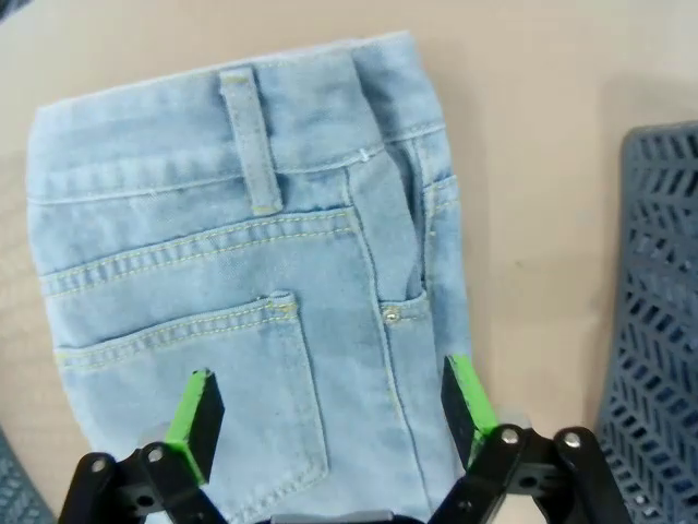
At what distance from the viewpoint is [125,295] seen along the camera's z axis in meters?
0.156

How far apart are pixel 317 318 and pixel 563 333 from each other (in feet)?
0.456

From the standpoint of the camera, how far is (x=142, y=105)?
120mm

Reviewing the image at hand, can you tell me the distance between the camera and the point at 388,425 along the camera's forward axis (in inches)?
7.25

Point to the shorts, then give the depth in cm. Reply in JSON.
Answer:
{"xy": [245, 274], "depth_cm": 16.4}

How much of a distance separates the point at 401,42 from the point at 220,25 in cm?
8.8

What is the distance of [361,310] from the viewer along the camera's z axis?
169 millimetres

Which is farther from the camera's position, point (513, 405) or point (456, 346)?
point (513, 405)

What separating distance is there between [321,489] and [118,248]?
0.526 feet

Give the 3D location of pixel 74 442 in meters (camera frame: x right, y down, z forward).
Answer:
(-0.193, 0.121, 0.215)

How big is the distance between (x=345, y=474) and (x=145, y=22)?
0.844 ft

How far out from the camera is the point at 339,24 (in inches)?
6.23

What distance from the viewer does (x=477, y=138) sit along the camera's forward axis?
173mm

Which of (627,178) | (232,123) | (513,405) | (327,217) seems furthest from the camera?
(513,405)

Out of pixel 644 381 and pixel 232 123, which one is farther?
pixel 644 381

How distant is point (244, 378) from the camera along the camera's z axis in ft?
0.583

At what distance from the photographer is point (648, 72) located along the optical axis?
0.163m

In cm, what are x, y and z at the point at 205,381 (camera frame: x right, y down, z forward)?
(-4.7, 3.7, 12.3)
